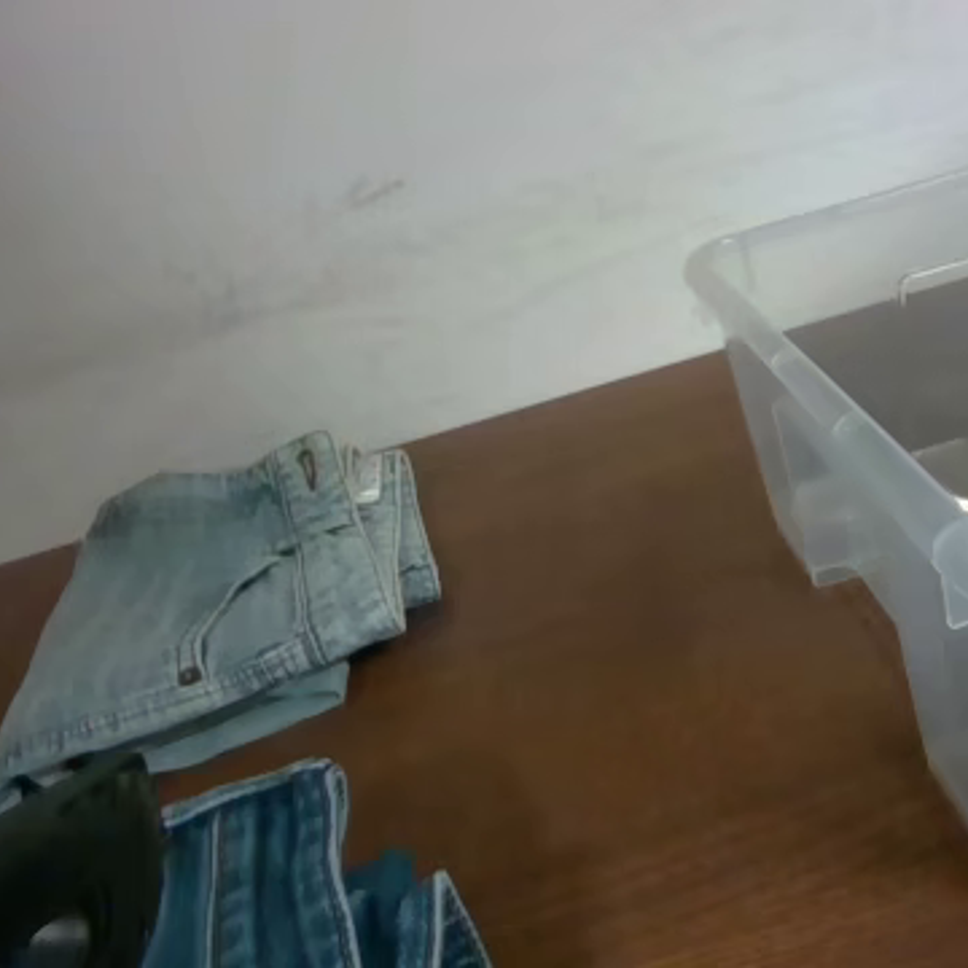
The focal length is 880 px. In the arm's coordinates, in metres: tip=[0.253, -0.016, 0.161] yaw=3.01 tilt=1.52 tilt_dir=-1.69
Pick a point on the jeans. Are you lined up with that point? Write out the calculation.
Jeans: at (256, 568)
Spot straight below the gripper: below the picture
Gap right in the picture ~ -0.221 m
Gap up in the picture ~ 0.323 m
Picture right, in the arm's axes = (cos(yaw), sin(yaw)) = (cos(3.01), sin(3.01)) = (-0.991, 0.131)
Picture up, in the arm's axes = (-sin(yaw), cos(yaw)) = (-0.131, -0.991)
Move = gap right * picture right + gap up * picture up = -0.221 * (-0.991, 0.131) + 0.323 * (-0.131, -0.991) = (0.177, -0.349) m
Goal = tip + move = (0.253, -0.016) + (0.177, -0.349) = (0.430, -0.365) m
Length of the move = sqrt(0.177**2 + (-0.349)**2) = 0.391 m
Lined up (within 0.02 m)? 0.391 >= 0.02, so no
